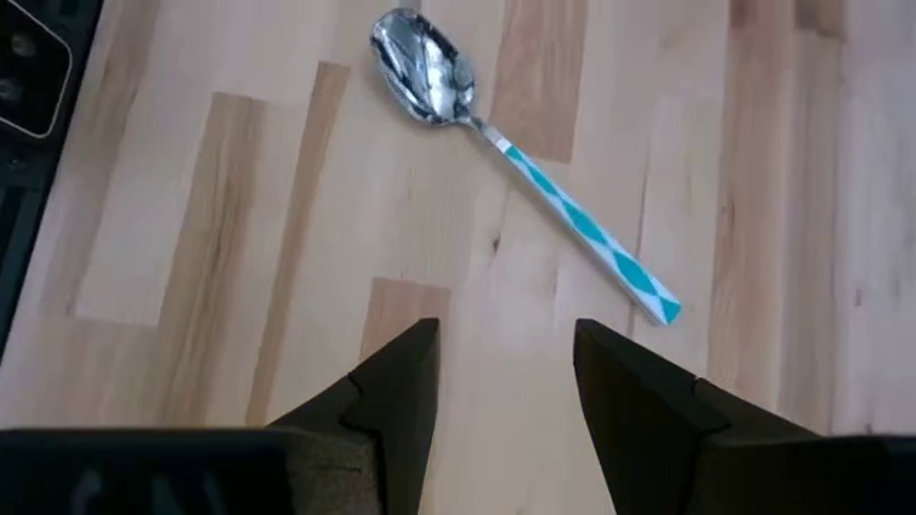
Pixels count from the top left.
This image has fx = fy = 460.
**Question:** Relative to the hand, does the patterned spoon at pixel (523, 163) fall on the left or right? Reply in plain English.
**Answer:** To bring the tool in line with the patterned spoon at pixel (523, 163), nudge it right.

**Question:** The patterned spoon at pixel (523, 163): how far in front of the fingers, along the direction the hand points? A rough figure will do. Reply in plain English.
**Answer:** The fingertips would draw even with the patterned spoon at pixel (523, 163) after a forward move of 13 centimetres.

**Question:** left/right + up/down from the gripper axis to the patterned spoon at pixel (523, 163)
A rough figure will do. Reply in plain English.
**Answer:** In the gripper's own frame, pointing the fingers straight at the patterned spoon at pixel (523, 163) calls for a shift of 2 centimetres right and 2 centimetres up.

